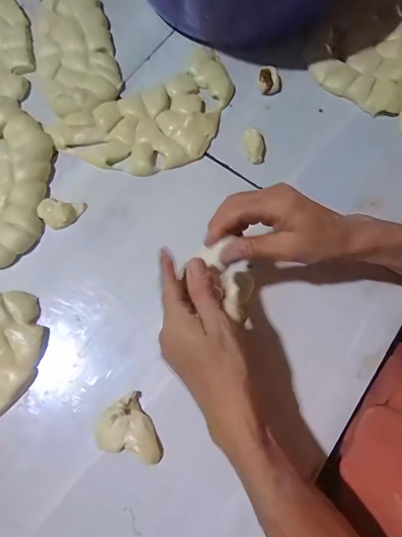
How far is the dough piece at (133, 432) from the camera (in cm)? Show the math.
Edges: (126, 395), (154, 465)
Real size ≈ 7.9 cm
Apparent size = √((154 − 126)² + (465 − 395)²) = 75 px
Focal length ≈ 340 px
Distance from the camera = focal length × real size ÷ apparent size = 340 × 7.9 ÷ 75 = 35.8 cm
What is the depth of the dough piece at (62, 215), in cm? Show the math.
Edges: (37, 206), (82, 214)
Real size ≈ 5.9 cm
Apparent size = √((82 − 37)² + (214 − 206)²) = 46 px
Distance from the camera = focal length × real size ÷ apparent size = 340 × 5.9 ÷ 46 = 43.6 cm
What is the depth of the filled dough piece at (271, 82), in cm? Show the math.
Edges: (270, 66), (270, 95)
Real size ≈ 4.2 cm
Apparent size = 95 − 66 = 29 px
Distance from the camera = focal length × real size ÷ apparent size = 340 × 4.2 ÷ 29 = 49.2 cm
